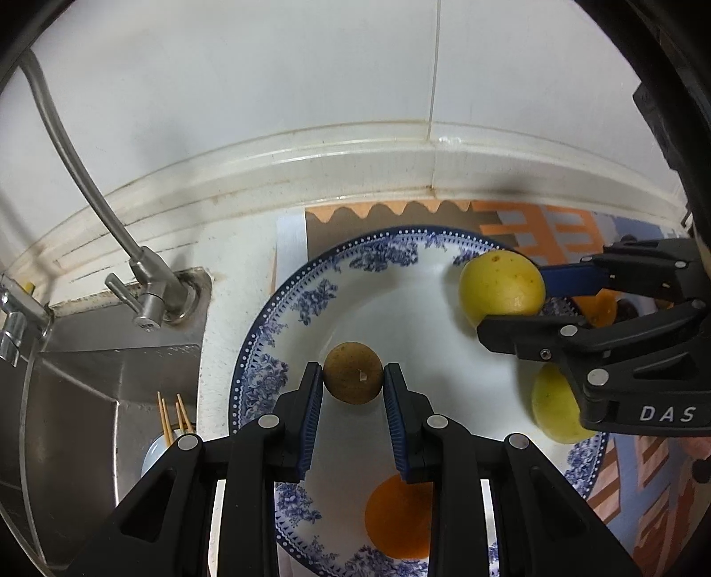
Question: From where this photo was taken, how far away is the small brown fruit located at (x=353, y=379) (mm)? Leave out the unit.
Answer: 107

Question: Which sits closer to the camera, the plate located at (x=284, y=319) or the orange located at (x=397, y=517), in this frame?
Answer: orange

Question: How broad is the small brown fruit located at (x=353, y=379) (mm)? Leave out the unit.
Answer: 25

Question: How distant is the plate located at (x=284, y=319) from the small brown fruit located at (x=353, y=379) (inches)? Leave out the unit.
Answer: 2.3

